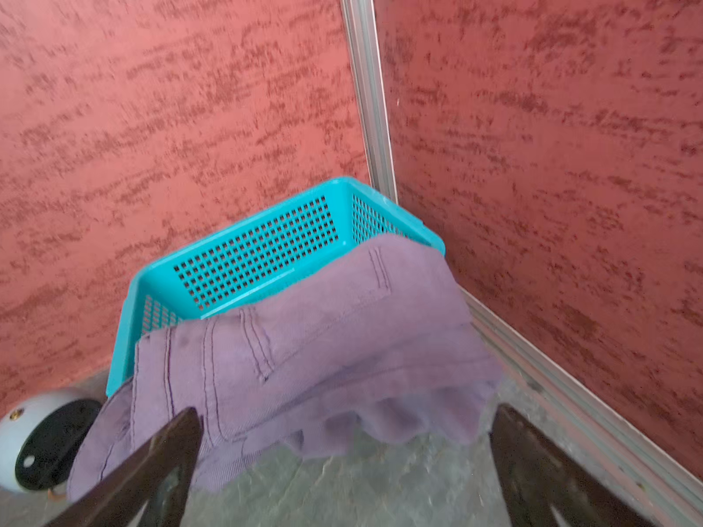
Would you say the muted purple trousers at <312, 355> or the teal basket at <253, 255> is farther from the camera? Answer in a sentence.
Of the muted purple trousers at <312, 355> and the teal basket at <253, 255>, the more remote from the camera is the teal basket.
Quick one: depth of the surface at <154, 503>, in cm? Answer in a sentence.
The surface at <154, 503> lies at roughly 7.9 cm from the camera.
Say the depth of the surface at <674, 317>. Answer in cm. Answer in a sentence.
The distance from the camera to the surface at <674, 317> is 22.8 cm.
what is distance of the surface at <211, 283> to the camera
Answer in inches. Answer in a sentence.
The distance from the camera to the surface at <211, 283> is 18.2 in.
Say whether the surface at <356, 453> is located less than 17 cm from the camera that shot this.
nope
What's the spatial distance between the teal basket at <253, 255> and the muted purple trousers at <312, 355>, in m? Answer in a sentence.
The teal basket at <253, 255> and the muted purple trousers at <312, 355> sit about 0.312 m from each other.
